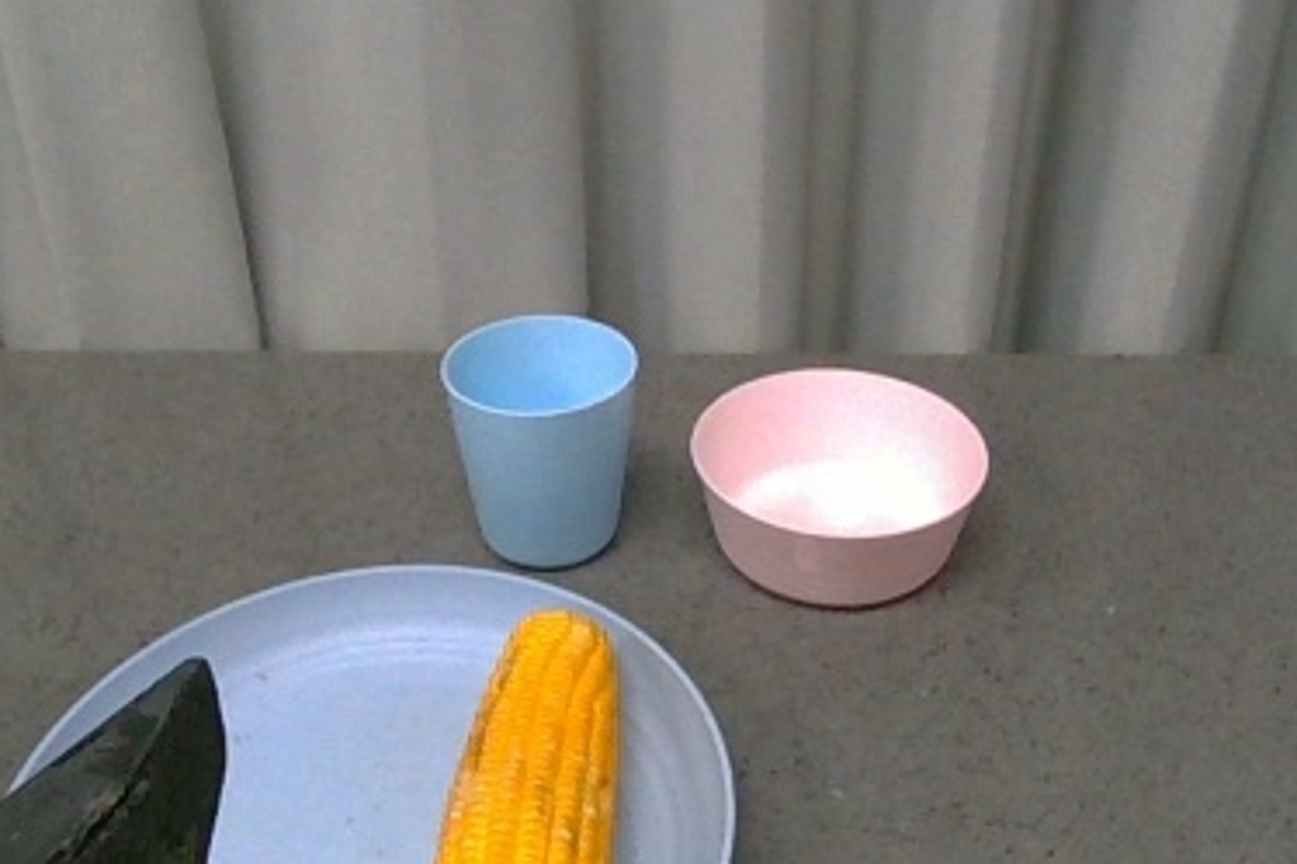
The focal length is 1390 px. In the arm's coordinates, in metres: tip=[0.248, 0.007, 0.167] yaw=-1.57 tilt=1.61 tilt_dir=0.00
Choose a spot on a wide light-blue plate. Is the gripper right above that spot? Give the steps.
Wide light-blue plate: at (351, 678)
Where the gripper would land: below the image
Gap right in the image ≈ -0.123 m
Gap up in the image ≈ 0.315 m
Image right, in the arm's axes = (cos(yaw), sin(yaw)) = (cos(-1.57), sin(-1.57)) = (0.001, -1.000)
Image up, in the arm's axes = (-sin(yaw), cos(yaw)) = (1.000, 0.001)
Move = gap right * image right + gap up * image up = -0.123 * (0.001, -1.000) + 0.315 * (1.000, 0.001) = (0.315, 0.123) m
Goal = tip + move = (0.248, 0.007) + (0.315, 0.123) = (0.563, 0.130) m
Distance to move = sqrt(0.315^2 + 0.123^2) = 0.338 m
Lined up (within 0.02 m)? 0.338 >= 0.02, so no
